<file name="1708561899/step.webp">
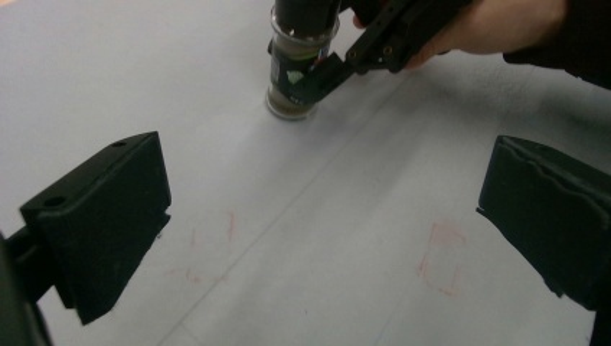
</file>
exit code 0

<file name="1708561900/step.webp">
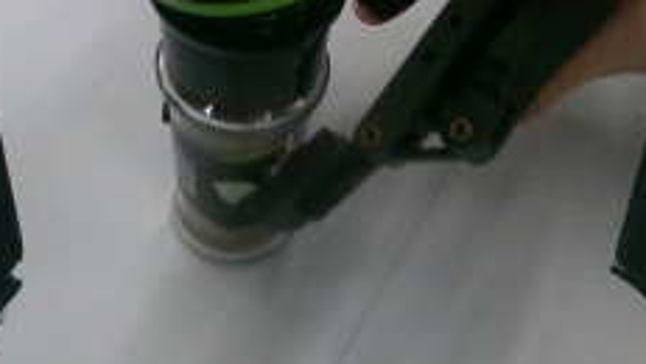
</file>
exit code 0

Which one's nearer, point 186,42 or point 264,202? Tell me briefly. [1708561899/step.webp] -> Point 264,202, it seems.
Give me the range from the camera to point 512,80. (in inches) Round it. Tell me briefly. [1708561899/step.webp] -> Its depth is about 12 inches.
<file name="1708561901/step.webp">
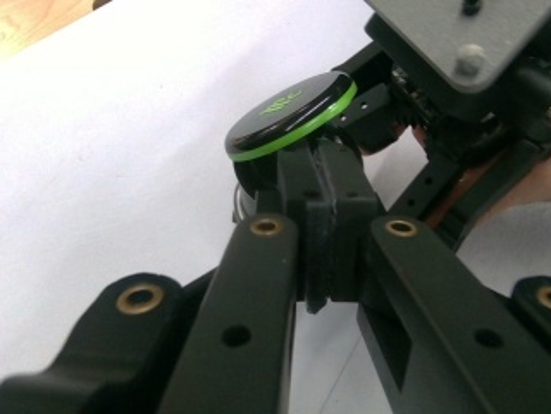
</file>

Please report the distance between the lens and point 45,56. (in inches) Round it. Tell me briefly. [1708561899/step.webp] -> I'd say 9 inches.
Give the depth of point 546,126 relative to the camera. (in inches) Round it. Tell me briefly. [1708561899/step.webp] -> Somewhere near 11 inches.
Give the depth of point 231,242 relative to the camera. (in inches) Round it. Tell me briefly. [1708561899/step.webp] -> Roughly 8 inches.
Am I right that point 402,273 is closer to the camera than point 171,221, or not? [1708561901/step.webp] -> Yes.
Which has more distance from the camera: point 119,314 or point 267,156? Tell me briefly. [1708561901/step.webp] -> Point 267,156 is further away.
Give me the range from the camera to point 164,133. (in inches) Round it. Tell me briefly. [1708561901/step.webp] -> Estimated at 10 inches.
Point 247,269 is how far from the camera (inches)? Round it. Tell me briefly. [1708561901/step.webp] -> Close to 3 inches.
